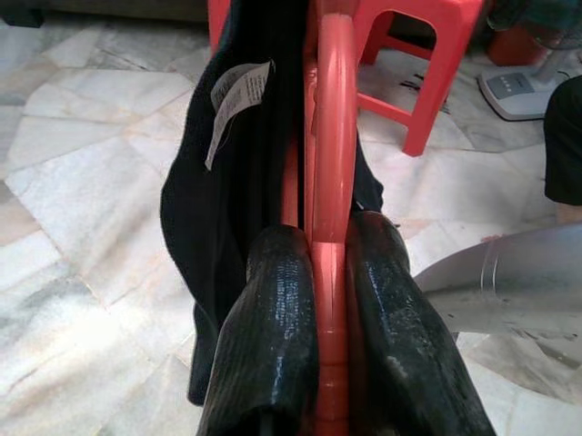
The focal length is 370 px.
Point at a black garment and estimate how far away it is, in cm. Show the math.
Position in the image: (566, 161)
Edges: (562, 84), (562, 203)
Apparent size = 203 - 84 = 119 px
Actual size ~ 25.0 cm
Depth = focal length * actual size / apparent size = 370 * 25.0 / 119 = 77.7 cm
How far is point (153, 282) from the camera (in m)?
0.864
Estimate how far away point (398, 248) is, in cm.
7.5
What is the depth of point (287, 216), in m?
0.112
